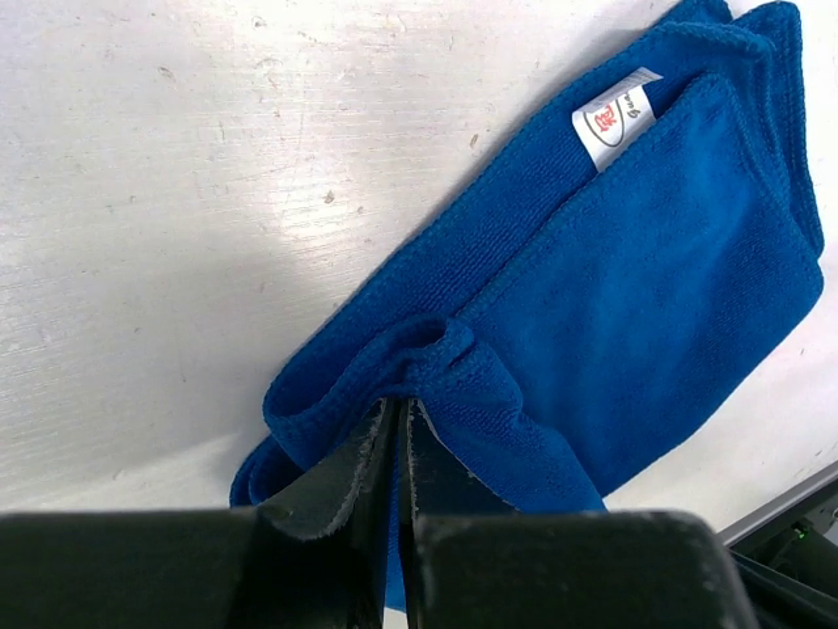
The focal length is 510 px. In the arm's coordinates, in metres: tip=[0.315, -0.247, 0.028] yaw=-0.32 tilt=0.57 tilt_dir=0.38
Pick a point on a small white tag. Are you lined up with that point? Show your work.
Small white tag: pixel (612, 121)
Spot straight below the gripper: (373, 368)
Offset right in the image ≈ 0.074 m
Offset up in the image ≈ 0.073 m
Image right, in the arm's axes = (cos(yaw), sin(yaw)) = (cos(-0.32), sin(-0.32)) = (0.949, -0.315)
Image up, in the arm's axes = (-sin(yaw), cos(yaw)) = (0.315, 0.949)
Move = offset right · image right + offset up · image up = 0.074 · (0.949, -0.315) + 0.073 · (0.315, 0.949) = (0.093, 0.046) m
Target = tip + move = (0.315, -0.247) + (0.093, 0.046) = (0.408, -0.201) m
Length of the move = √(0.093² + 0.046²) = 0.104 m
Lined up (within 0.02 m)? 0.104 ≥ 0.02, so no
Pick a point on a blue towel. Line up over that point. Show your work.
Blue towel: pixel (574, 315)
Spot straight below the gripper: (373, 368)
Offset right in the image ≈ 0.068 m
Offset up in the image ≈ 0.011 m
Image right, in the arm's axes = (cos(yaw), sin(yaw)) = (cos(-0.32), sin(-0.32)) = (0.949, -0.315)
Image up, in the arm's axes = (-sin(yaw), cos(yaw)) = (0.315, 0.949)
Move = offset right · image right + offset up · image up = 0.068 · (0.949, -0.315) + 0.011 · (0.315, 0.949) = (0.068, -0.011) m
Target = tip + move = (0.315, -0.247) + (0.068, -0.011) = (0.383, -0.258) m
Length of the move = √(0.068² + (-0.011)²) = 0.069 m
Lined up before moving (within 0.02 m)? 0.069 ≥ 0.02, so no
